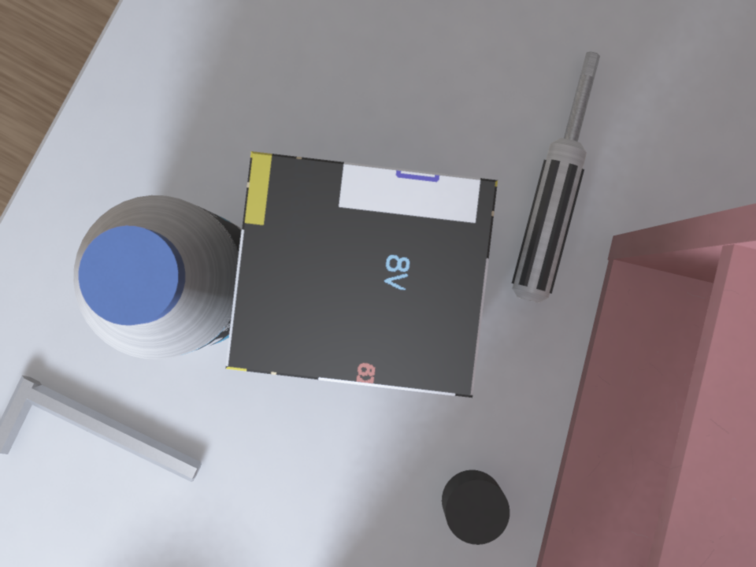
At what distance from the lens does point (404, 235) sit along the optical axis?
0.35m

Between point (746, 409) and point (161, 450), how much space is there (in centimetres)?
25.0

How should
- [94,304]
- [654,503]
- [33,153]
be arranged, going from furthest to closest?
[33,153], [654,503], [94,304]

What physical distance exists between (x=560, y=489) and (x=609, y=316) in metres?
0.07

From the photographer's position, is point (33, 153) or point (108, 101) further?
point (33, 153)

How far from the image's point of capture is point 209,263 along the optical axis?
0.36 meters

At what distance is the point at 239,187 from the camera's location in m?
0.47

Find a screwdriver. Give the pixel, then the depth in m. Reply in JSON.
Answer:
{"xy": [554, 200], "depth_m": 0.455}

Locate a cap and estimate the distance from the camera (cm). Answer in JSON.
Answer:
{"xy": [475, 507], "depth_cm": 44.5}

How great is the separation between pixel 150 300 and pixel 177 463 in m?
0.15

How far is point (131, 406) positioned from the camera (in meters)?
0.47

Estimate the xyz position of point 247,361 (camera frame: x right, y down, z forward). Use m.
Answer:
(-0.041, 0.024, 0.350)

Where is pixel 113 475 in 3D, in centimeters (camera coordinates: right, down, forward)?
(-11.1, 8.1, 47.1)

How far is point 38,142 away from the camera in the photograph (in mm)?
1127

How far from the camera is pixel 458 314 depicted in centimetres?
35.1

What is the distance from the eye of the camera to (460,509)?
1.460 ft

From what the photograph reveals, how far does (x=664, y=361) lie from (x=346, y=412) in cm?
13.4

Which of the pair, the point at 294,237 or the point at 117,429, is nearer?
the point at 294,237

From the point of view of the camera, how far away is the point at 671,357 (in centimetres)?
46.1
